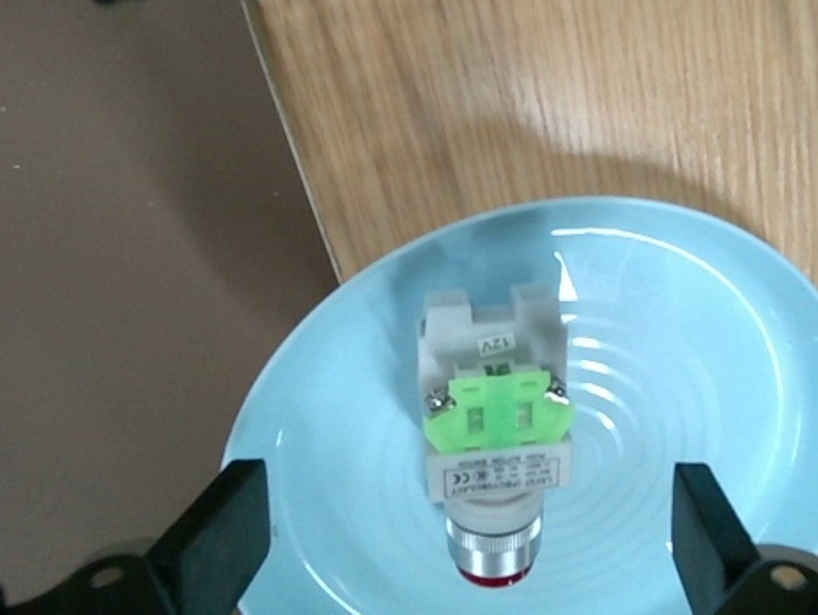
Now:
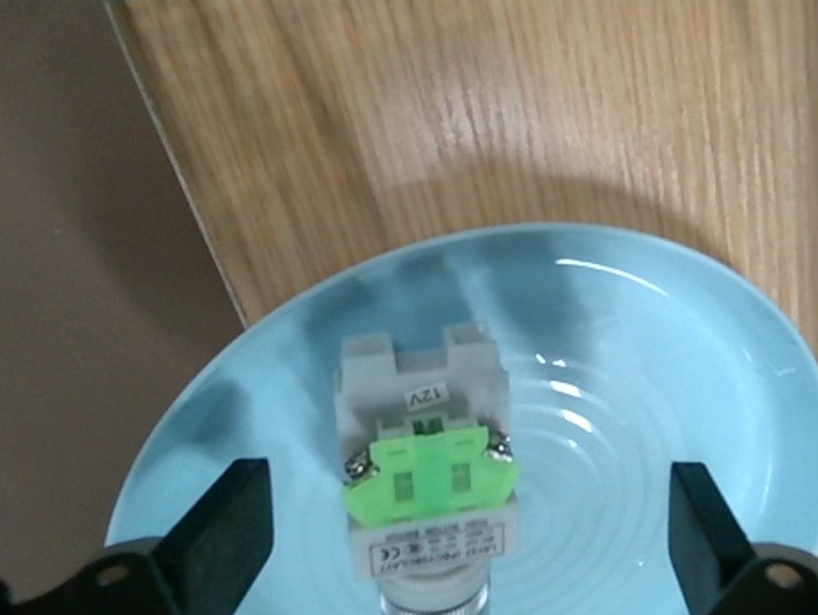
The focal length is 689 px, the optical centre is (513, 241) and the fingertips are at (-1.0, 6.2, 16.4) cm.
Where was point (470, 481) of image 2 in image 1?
[532, 418]
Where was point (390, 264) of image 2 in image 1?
[465, 230]
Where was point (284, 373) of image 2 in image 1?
[371, 323]
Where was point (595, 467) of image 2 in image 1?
[637, 422]
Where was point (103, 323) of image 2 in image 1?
[187, 289]
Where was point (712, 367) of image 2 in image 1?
[748, 336]
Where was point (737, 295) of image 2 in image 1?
[774, 270]
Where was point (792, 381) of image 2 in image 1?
out of view
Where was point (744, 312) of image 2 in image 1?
[779, 286]
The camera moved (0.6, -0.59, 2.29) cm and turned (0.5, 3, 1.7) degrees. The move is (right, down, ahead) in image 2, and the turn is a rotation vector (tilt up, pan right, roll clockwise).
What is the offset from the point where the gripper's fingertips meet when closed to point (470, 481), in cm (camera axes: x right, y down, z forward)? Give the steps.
In image 1: (532, 418)
Lens distortion: small
With the camera's turn undone = (532, 418) rotated by (-0.5, -3, -1.7) degrees = (501, 424)
Parallax in y = 424 - 481 = -57 px
Pixels from centre = 424 - 241 = 183 px
Depth = (focal length * move down - pixels from centre * move ahead) / parallax = (689 * (-0.59) - 183 * 2.29) / (-57) = (-406.51 - 419.07) / (-57) = -825.58 / (-57) = 14.5 cm
Right of the camera = (x - centre x) * depth / focal length = (470 - 513) * 14.5 / 689 = -0.9 cm
Down from the camera = (y - centre y) * depth / focal length = (481 - 241) * 14.5 / 689 = 5.1 cm
From the fingertips = (right, down, depth) - fingertips = (-0.9, 5.1, 14.5) - (-1.0, 6.2, 16.4) = (0.1, -1.1, -1.9) cm
Between the fingers? maybe
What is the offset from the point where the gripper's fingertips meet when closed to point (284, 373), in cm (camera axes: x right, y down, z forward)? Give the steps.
In image 1: (371, 323)
Lens distortion: small
With the camera's turn undone = (371, 323) rotated by (-0.5, -3, -1.7) degrees = (335, 335)
Parallax in x = 335 - 284 = 51 px
Pixels from centre = 335 - 513 = -178 px
Depth = (focal length * move right - pixels from centre * move ahead) / parallax = (689 * 0.6 - (-178) * 2.29) / 51 = (413.4 - (-407.62)) / 51 = 821.02 / 51 = 16.1 cm
Right of the camera = (x - centre x) * depth / focal length = (284 - 513) * 16.1 / 689 = -5.4 cm
Down from the camera = (y - centre y) * depth / focal length = (373 - 241) * 16.1 / 689 = 3.1 cm
From the fingertips = (right, down, depth) - fingertips = (-5.4, 3.1, 16.1) - (-1.0, 6.2, 16.4) = (-4.4, -3.1, -0.3) cm
Between the fingers? no
